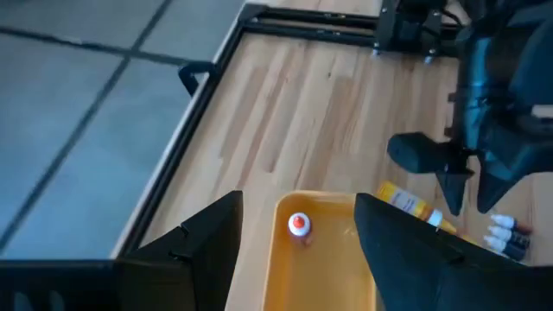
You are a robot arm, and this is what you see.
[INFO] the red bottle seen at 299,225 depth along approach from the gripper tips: 8.3 inches
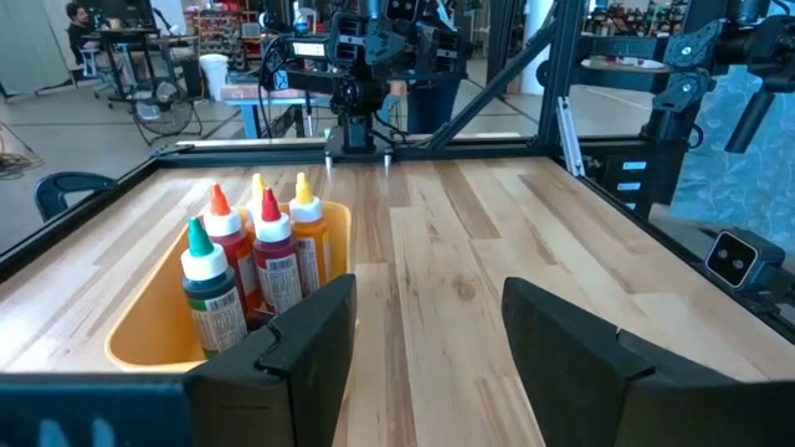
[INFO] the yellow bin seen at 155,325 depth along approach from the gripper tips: 5.4 inches
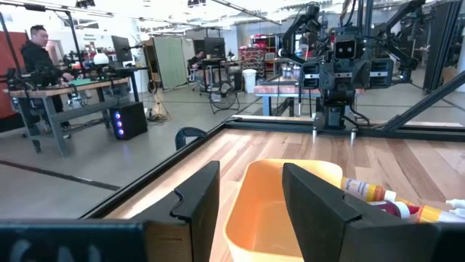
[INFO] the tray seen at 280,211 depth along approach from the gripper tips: 8.9 inches
